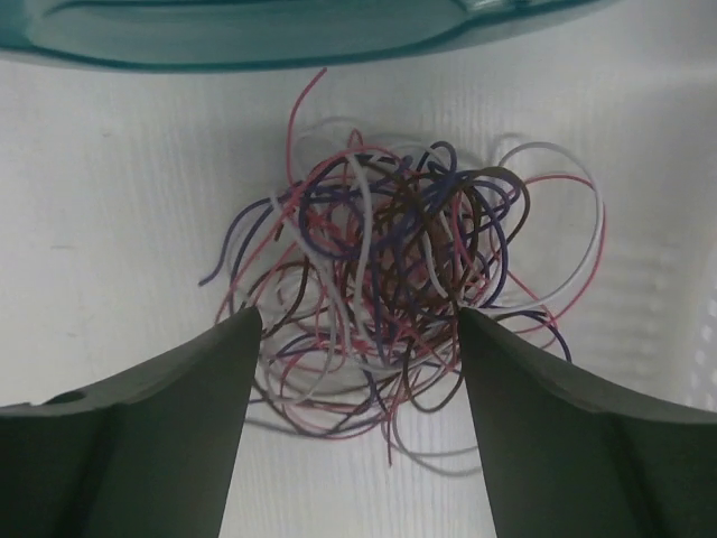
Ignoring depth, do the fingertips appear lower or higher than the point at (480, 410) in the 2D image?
higher

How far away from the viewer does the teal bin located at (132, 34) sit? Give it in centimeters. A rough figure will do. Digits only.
16

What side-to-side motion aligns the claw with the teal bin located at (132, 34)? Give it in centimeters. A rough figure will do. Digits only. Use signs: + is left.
8

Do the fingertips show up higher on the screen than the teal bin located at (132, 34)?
no

